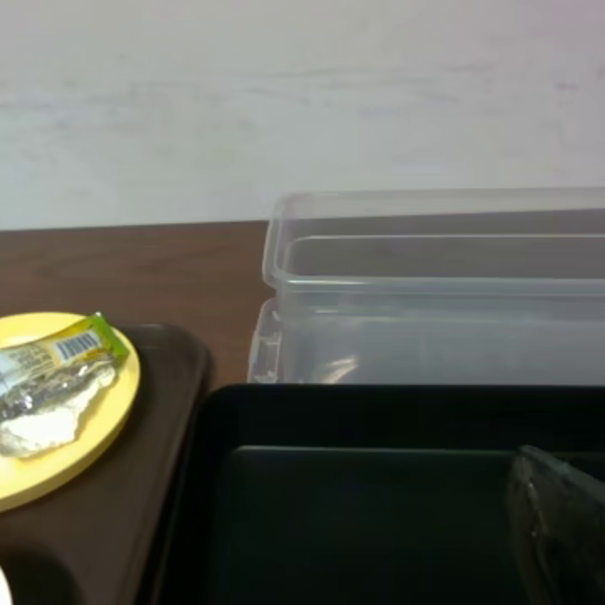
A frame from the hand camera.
Give the end-effector-frame move to the black tray seen at column 340, row 510, all three parts.
A) left 2.3 inches, up 5.6 inches, forward 5.4 inches B) right 2.3 inches, up 5.6 inches, forward 5.4 inches C) left 2.3 inches, down 5.6 inches, forward 5.4 inches D) right 2.3 inches, down 5.6 inches, forward 5.4 inches
D) right 2.3 inches, down 5.6 inches, forward 5.4 inches
Up-down offset from the TCP line to the brown tray seen at column 68, row 543, per the wrist camera?
A) down 6.1 inches B) up 6.1 inches
A) down 6.1 inches
Ignoring left-right and up-down, how far ahead of the fingers along the approach axis is the brown tray seen at column 68, row 543?
A) 7.8 inches B) 5.0 inches C) 3.2 inches D) 2.0 inches
B) 5.0 inches
